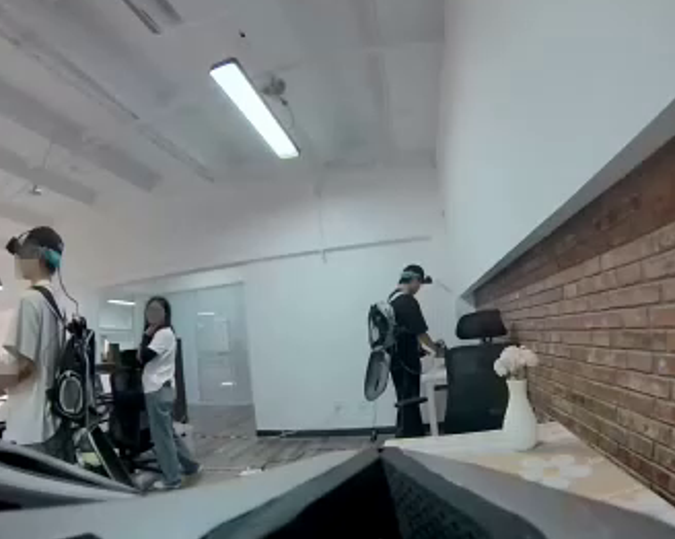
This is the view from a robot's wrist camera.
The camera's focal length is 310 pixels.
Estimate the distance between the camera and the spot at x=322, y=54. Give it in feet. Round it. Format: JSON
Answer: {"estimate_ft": 8}
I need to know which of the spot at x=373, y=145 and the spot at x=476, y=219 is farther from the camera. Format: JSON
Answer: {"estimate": "spot at x=373, y=145"}
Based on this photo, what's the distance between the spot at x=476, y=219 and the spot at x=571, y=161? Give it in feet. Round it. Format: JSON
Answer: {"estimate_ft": 4}
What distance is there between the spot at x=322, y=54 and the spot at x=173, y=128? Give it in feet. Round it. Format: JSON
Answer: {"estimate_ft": 6}
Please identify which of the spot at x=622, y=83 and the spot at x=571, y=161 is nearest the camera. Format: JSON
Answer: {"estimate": "spot at x=622, y=83"}
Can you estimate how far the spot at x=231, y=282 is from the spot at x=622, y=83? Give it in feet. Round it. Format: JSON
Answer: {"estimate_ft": 14}
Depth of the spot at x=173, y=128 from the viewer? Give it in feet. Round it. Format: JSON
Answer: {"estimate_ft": 11}
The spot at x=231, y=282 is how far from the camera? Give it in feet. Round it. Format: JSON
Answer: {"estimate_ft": 13}
